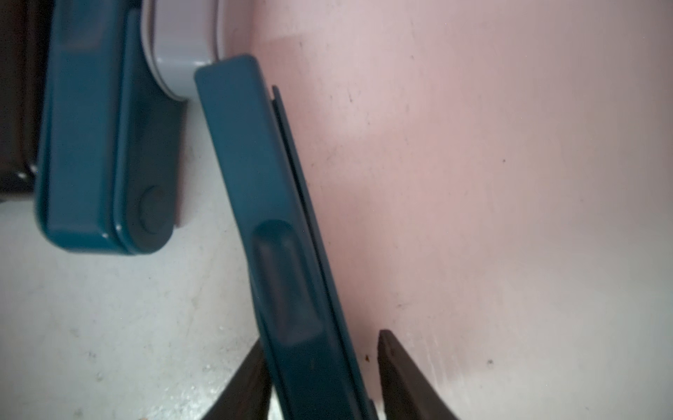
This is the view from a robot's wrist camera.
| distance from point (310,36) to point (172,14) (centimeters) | 5.3 |
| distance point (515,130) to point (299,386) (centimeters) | 13.1 |
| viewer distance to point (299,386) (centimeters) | 6.9 |
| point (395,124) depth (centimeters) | 10.4 |
